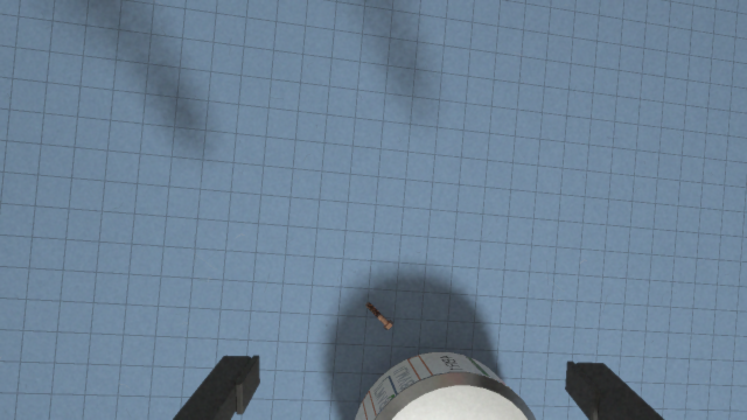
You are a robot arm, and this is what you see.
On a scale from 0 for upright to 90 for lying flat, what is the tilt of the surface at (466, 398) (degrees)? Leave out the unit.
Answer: 90
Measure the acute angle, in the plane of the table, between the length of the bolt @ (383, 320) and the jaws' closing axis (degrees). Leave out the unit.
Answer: 45
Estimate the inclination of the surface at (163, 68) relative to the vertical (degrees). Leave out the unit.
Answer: 90
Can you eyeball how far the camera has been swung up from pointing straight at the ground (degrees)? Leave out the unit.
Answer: 8
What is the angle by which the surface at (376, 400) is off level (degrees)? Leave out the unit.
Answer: 90
